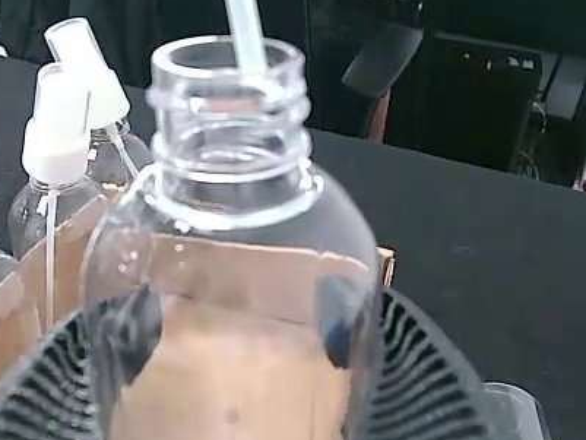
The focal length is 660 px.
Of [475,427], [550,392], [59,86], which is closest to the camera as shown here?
[475,427]

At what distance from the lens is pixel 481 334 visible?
1.070 feet

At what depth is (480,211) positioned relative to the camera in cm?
40.3

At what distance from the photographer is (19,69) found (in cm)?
51.9

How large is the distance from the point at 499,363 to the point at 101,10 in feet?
1.660

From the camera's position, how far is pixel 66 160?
23.3 centimetres

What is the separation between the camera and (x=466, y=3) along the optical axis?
1.529 meters

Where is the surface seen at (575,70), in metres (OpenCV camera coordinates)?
(0.645, -0.342, 1.524)

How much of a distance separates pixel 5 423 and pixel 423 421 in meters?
0.055

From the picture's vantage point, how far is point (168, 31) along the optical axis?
655 millimetres

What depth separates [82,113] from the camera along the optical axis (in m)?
0.231

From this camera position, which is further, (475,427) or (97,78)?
(97,78)

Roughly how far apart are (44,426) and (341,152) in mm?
369

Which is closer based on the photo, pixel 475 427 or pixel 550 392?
pixel 475 427

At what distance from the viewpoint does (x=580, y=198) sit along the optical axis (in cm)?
42.0

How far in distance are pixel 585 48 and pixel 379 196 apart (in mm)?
1289

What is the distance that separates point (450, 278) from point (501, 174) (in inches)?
4.52

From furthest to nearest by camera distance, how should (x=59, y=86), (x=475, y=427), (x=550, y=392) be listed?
(x=550, y=392)
(x=59, y=86)
(x=475, y=427)

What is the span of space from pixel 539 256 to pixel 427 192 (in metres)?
0.077

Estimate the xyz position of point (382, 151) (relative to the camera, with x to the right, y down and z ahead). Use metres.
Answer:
(0.061, -0.047, 0.450)

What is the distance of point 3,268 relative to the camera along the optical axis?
219 mm

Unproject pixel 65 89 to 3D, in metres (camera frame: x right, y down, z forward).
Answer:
(-0.078, -0.045, 0.224)

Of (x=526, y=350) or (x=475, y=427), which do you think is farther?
(x=526, y=350)
